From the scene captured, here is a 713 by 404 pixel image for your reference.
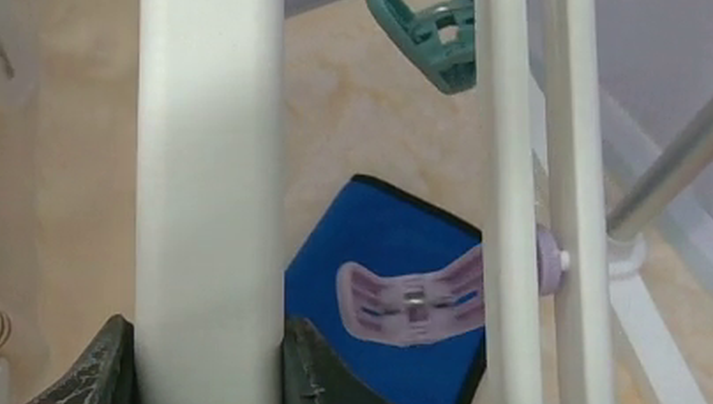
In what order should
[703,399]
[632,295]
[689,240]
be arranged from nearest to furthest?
[703,399] → [632,295] → [689,240]

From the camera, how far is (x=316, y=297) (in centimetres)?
53.0

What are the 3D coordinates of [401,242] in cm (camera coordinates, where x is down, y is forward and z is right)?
(3.0, 56.1, 3.0)

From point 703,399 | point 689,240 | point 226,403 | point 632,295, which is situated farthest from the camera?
point 689,240

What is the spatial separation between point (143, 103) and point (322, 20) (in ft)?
1.921

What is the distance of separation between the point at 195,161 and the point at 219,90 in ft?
0.042

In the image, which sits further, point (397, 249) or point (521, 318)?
point (397, 249)

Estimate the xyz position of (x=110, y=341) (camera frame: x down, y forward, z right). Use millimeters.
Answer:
(22, 118, -40)

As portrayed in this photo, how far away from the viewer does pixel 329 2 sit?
0.706m

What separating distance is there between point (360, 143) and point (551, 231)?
49.4cm

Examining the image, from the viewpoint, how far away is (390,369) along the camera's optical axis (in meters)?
0.509

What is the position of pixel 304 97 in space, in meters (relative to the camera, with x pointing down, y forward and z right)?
(-0.087, 0.644, -0.046)

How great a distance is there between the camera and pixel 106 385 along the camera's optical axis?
0.099 meters

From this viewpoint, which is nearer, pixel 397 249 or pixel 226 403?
pixel 226 403

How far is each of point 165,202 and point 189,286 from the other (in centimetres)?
1.4

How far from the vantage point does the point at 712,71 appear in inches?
22.53

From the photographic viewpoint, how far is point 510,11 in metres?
0.129

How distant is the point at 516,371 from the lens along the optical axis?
0.121 m

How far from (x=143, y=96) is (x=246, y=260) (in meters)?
0.033

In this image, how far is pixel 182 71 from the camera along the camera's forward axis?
0.412ft

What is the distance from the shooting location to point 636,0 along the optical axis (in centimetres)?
60.2

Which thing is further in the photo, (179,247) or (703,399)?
(703,399)

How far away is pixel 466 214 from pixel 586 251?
0.475m
